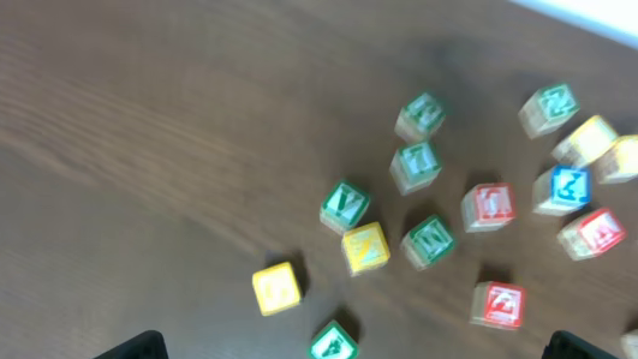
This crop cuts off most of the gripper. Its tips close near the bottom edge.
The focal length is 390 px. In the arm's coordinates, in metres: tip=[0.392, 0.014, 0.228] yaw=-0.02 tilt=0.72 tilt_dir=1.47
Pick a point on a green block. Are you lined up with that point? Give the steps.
Green block: pixel (334, 347)
Spot straight below the gripper: (330, 331)
Offset right in the image ≈ 0.004 m
Offset up in the image ≈ -0.012 m
Image right, in the arm's axes = (cos(yaw), sin(yaw)) = (cos(-0.02), sin(-0.02)) = (1.000, -0.020)
Image up, in the arm's axes = (-sin(yaw), cos(yaw)) = (0.020, 1.000)
Move = offset right × image right + offset up × image up = 0.004 × (1.000, -0.020) + (-0.012) × (0.020, 1.000) = (0.004, -0.012) m
New position = tip + move = (0.392, 0.014) + (0.004, -0.012) = (0.396, 0.002) m
Length of the move = √(0.004² + (-0.012)²) = 0.013 m
Lined up (within 0.02 m)? 0.013 < 0.02, so yes
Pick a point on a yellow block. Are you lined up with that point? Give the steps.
Yellow block: pixel (364, 244)
Spot straight below the gripper: (330, 331)
Offset right in the image ≈ 0.026 m
Offset up in the image ≈ 0.066 m
Image right, in the arm's axes = (cos(yaw), sin(yaw)) = (cos(-0.02), sin(-0.02)) = (1.000, -0.020)
Image up, in the arm's axes = (-sin(yaw), cos(yaw)) = (0.020, 1.000)
Move = offset right × image right + offset up × image up = 0.026 × (1.000, -0.020) + 0.066 × (0.020, 1.000) = (0.027, 0.065) m
New position = tip + move = (0.392, 0.014) + (0.027, 0.065) = (0.419, 0.079) m
Length of the move = √(0.027² + 0.065²) = 0.070 m
Lined up (within 0.02 m)? 0.070 ≥ 0.02, so no
